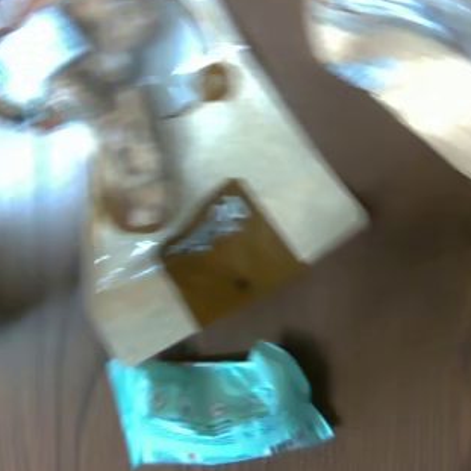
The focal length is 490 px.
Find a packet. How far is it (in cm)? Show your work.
Position in the image: (209, 414)
Endpoints: (121, 418), (309, 395)
Size in pixels = sqrt((309 - 121)^2 + (418 - 395)^2) = 189 px
Actual size: about 11.4 cm
Distance = focal length * actual size / size in pixels = 490 * 11.4 / 189 = 29.6 cm
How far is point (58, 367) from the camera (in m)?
0.323
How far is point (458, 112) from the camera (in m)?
0.254
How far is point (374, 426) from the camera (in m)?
0.313
